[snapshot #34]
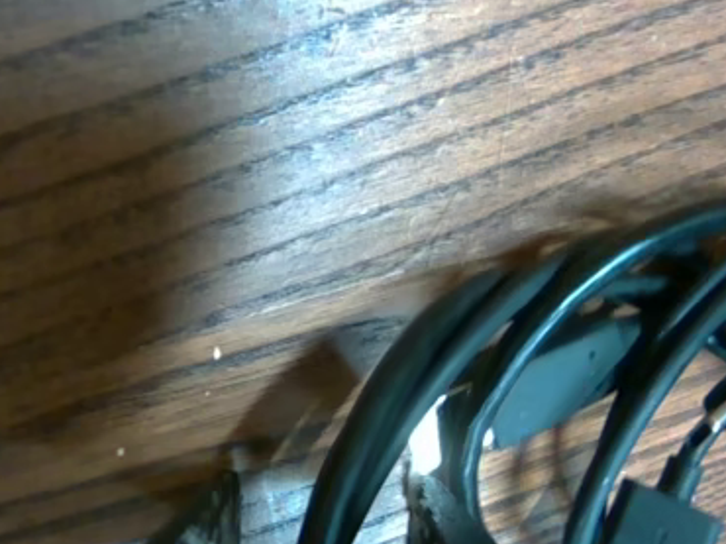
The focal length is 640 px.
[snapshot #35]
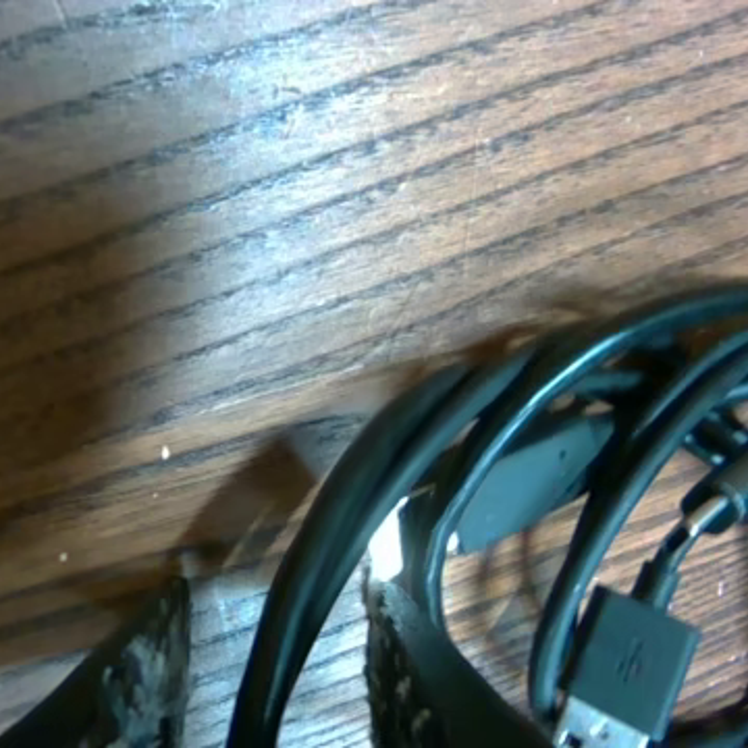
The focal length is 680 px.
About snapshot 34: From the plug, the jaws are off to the left as seen in the photo.
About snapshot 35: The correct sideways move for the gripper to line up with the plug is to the right.
